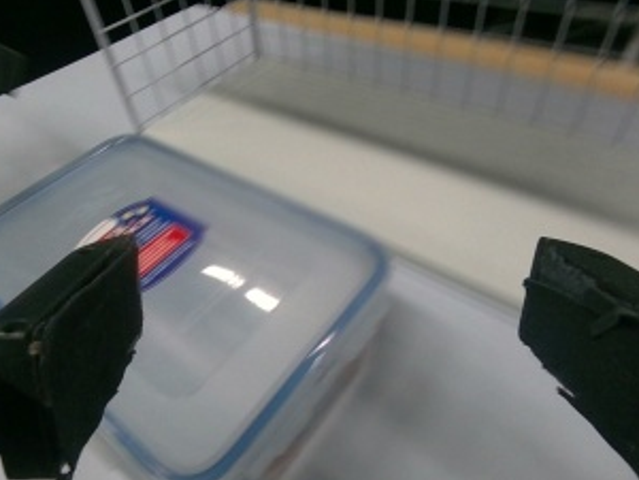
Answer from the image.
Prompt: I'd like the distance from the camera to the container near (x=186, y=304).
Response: 0.177m

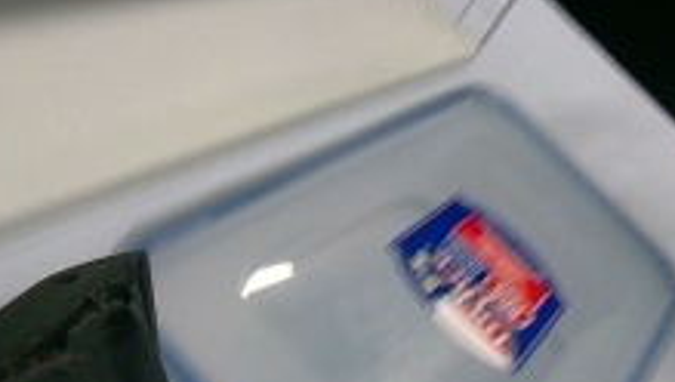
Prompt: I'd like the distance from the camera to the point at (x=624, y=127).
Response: 0.464m

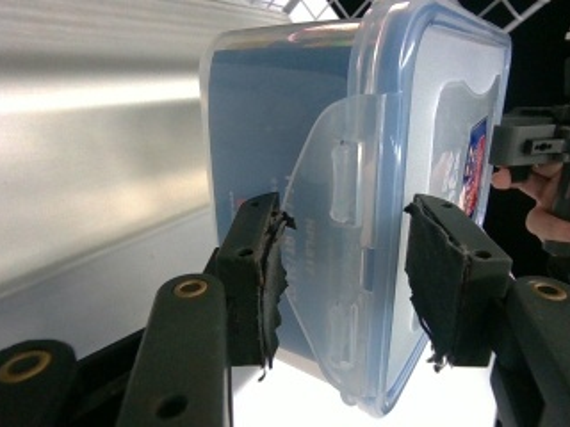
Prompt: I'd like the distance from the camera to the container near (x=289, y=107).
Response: 0.108m

